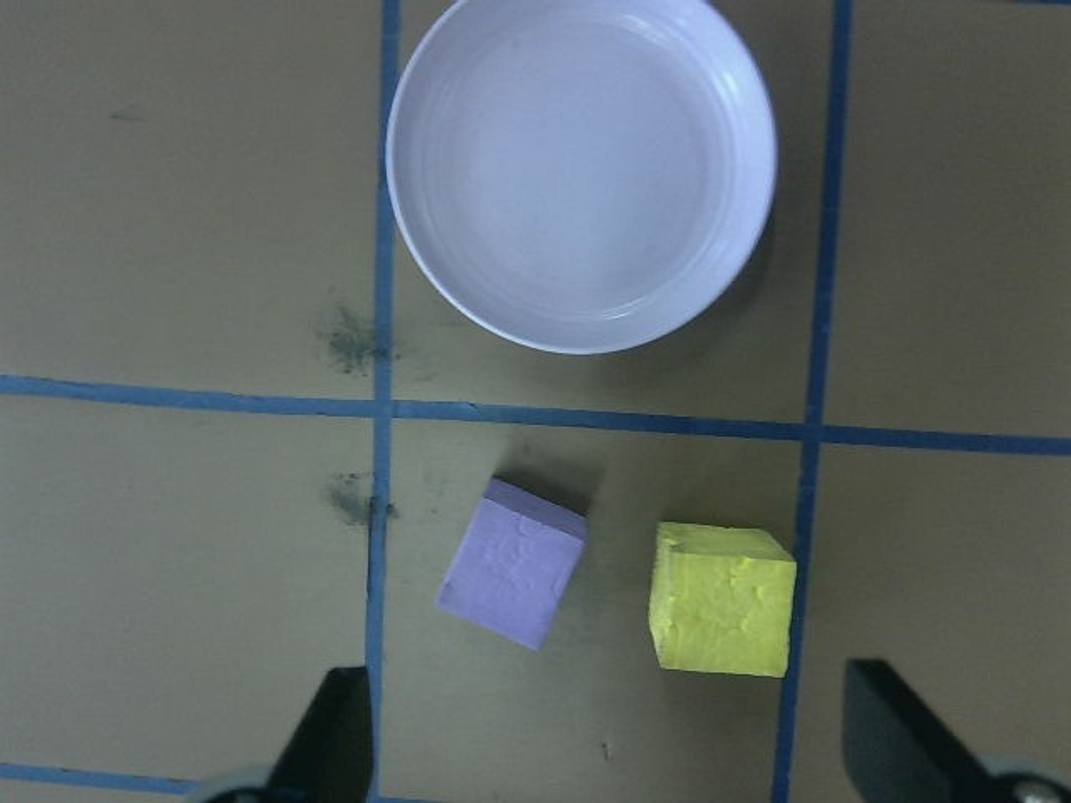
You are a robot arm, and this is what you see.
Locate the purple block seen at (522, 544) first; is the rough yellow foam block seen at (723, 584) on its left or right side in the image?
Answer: Right.
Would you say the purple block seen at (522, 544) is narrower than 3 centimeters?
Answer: No.
